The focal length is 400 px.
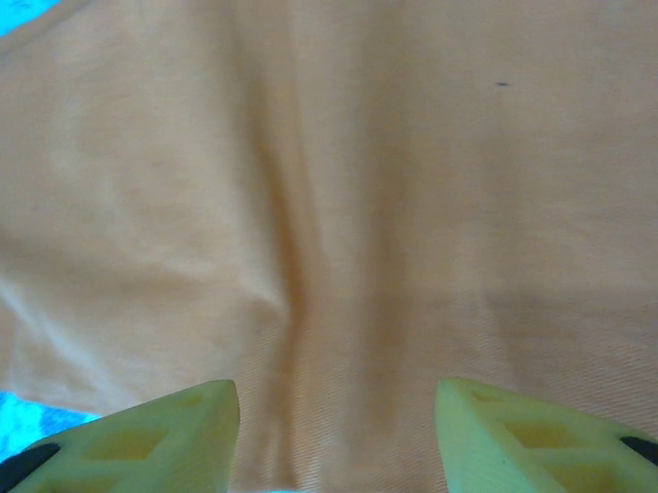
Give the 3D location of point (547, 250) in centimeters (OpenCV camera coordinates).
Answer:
(7.8, 0.1, 14.5)

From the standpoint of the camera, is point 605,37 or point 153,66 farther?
point 153,66

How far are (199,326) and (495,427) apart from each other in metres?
0.180

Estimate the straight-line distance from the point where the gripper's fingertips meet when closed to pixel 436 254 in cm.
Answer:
8.6

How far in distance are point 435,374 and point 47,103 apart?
287 millimetres

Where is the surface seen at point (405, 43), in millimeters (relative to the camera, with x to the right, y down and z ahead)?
(30, -82, 161)

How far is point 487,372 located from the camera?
15.6 cm

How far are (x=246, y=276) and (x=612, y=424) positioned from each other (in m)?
0.163

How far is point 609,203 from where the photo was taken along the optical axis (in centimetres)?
13.7

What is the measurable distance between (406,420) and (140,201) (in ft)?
0.602

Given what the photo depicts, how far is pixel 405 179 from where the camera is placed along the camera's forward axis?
165 millimetres

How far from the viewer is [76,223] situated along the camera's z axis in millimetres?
255

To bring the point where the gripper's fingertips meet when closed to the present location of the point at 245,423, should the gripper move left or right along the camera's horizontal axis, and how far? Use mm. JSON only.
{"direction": "left", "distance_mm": 46}

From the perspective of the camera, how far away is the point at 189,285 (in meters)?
0.218

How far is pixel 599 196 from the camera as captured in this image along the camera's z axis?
0.138 meters

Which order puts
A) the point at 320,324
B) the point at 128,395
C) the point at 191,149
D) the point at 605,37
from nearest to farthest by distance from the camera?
1. the point at 605,37
2. the point at 320,324
3. the point at 191,149
4. the point at 128,395

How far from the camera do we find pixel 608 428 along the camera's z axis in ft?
0.214

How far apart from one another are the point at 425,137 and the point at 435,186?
2.0 centimetres

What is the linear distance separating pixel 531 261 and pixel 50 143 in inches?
11.48

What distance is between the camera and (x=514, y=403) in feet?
0.246

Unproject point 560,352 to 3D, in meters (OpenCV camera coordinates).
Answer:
(0.084, 0.039, 0.145)

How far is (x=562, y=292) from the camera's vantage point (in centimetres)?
14.4

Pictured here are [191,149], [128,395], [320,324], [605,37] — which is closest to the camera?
[605,37]

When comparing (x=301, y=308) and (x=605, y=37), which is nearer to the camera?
(x=605, y=37)

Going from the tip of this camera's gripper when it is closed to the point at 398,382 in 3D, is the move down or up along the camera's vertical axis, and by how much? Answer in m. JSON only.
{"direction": "down", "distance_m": 0.023}

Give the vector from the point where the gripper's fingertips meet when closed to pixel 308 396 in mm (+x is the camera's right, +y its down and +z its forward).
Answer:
(-12, 36, 97)

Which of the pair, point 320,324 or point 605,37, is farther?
point 320,324
